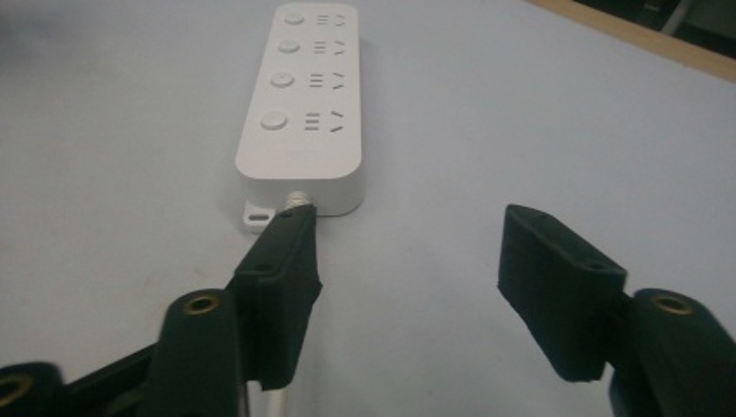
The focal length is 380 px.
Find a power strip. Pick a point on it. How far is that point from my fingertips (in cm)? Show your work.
Where the fingertips would meet: pixel (397, 230), depth ≈ 11.2 cm
Power strip: pixel (299, 152), depth ≈ 20.3 cm
Ahead = object depth − fingertip depth = 20.3 − 11.2 = 9.1 cm
Right of the fingertips ≈ -4.5 cm
Down from the fingertips ≈ -3.7 cm
Total distance = √(ahead² + right² + down²) = √(9.1² + (-4.5)² + (-3.7)²) = 10.8 cm
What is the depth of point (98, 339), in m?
0.167
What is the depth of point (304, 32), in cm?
28.5
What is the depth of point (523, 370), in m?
0.168
